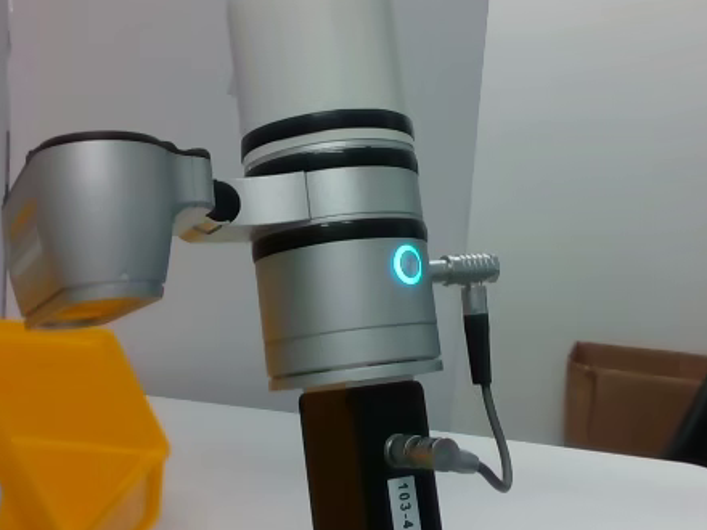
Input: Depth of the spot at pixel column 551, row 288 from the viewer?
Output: roughly 8.7 feet
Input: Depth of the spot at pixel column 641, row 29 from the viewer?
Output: roughly 8.2 feet
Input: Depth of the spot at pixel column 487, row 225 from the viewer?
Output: roughly 8.6 feet
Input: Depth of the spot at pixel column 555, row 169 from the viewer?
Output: roughly 8.5 feet
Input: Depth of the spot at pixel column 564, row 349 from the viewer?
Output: roughly 8.8 feet
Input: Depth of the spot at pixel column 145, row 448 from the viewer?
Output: roughly 1.7 feet
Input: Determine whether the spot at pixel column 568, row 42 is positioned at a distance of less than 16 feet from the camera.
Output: yes
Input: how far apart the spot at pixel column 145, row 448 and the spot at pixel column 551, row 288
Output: roughly 7.4 feet
